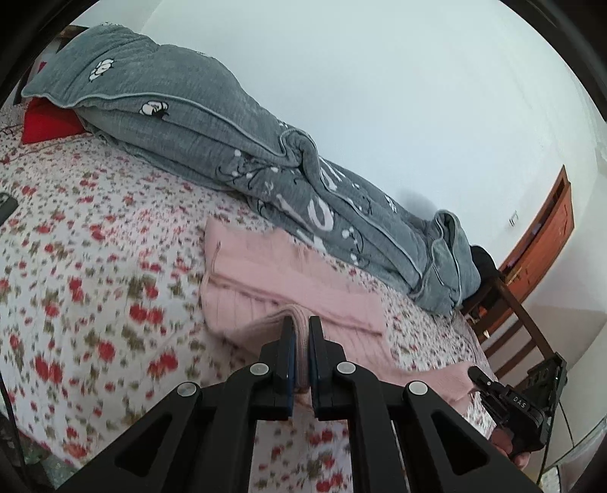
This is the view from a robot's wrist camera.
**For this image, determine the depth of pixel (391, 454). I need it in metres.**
roughly 0.040 meters

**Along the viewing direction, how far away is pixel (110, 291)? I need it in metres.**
roughly 0.202 meters

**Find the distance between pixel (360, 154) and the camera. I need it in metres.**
roughly 0.850 meters

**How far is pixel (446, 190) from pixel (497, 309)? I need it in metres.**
roughly 0.616 meters

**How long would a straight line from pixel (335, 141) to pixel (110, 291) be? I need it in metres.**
roughly 0.874 meters

